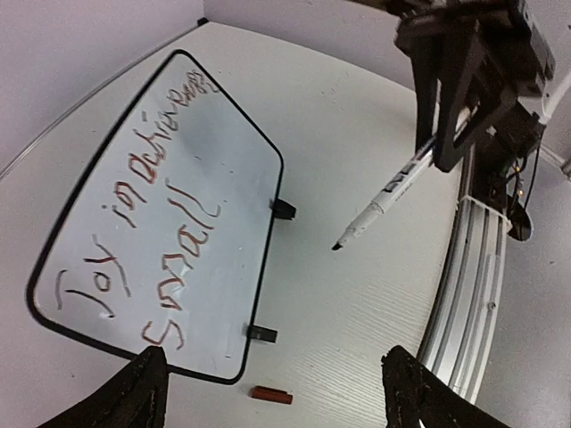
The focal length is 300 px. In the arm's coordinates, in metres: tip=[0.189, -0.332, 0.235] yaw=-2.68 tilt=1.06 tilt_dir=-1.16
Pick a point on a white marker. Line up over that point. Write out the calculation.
White marker: at (419, 164)
Spot straight below the gripper: (258, 383)
Gap right in the picture ≈ 0.083 m
Gap up in the picture ≈ 0.103 m
Picture right, in the arm's axes = (cos(yaw), sin(yaw)) = (cos(-2.68), sin(-2.68)) = (-0.895, -0.445)
Picture up, in the arm's axes = (-sin(yaw), cos(yaw)) = (0.445, -0.895)
Move = gap right × picture right + gap up × picture up = 0.083 × (-0.895, -0.445) + 0.103 × (0.445, -0.895) = (-0.028, -0.129) m
Target = tip + move = (0.189, -0.332) + (-0.028, -0.129) = (0.161, -0.461) m
Distance to move = √((-0.028)² + (-0.129)²) = 0.132 m
Already lined up (within 0.02 m)? 0.132 ≥ 0.02, so no
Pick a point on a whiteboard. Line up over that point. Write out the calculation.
Whiteboard: at (153, 254)
Spot straight below the gripper: (258, 383)
Gap right in the picture ≈ -0.089 m
Gap up in the picture ≈ 0.087 m
Picture right, in the arm's axes = (cos(yaw), sin(yaw)) = (cos(-2.68), sin(-2.68)) = (-0.895, -0.445)
Picture up, in the arm's axes = (-sin(yaw), cos(yaw)) = (0.445, -0.895)
Move = gap right × picture right + gap up × picture up = -0.089 × (-0.895, -0.445) + 0.087 × (0.445, -0.895) = (0.118, -0.038) m
Target = tip + move = (0.189, -0.332) + (0.118, -0.038) = (0.307, -0.370) m
Distance to move = √(0.118² + (-0.038)²) = 0.124 m
Already lined up (within 0.02 m)? 0.124 ≥ 0.02, so no
